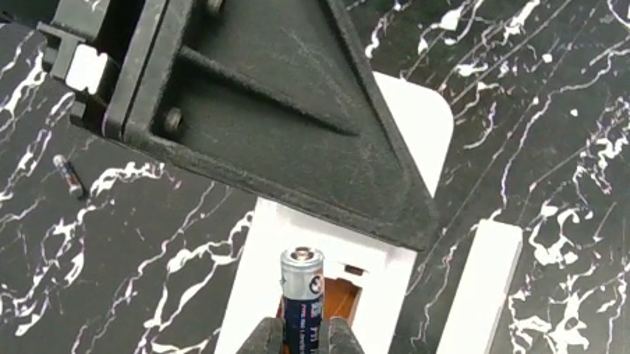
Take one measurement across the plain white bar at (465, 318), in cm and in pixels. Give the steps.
Physical size ≈ 2.6 cm
Opposite edges: (450, 313), (495, 328)
Apparent size = √((495 - 450)² + (328 - 313)²) = 47 px
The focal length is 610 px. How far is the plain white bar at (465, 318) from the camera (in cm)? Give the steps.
Distance from the camera = focal length × physical size / apparent size = 610 × 2.6 / 47 = 33.7 cm
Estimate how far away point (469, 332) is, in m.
0.340
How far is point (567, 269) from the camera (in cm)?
36.6
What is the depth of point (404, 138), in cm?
16.9
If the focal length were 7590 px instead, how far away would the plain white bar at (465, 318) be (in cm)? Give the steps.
Distance from the camera = focal length × physical size / apparent size = 7590 × 2.6 / 47 = 419.9 cm
